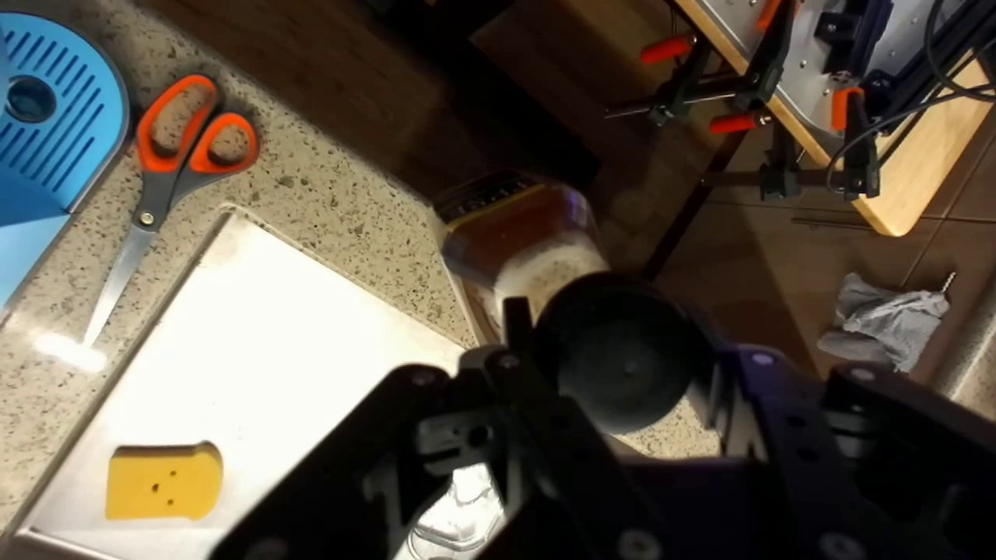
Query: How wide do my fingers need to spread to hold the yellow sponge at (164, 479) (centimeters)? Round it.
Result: 7
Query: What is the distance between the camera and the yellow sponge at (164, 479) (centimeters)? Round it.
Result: 57
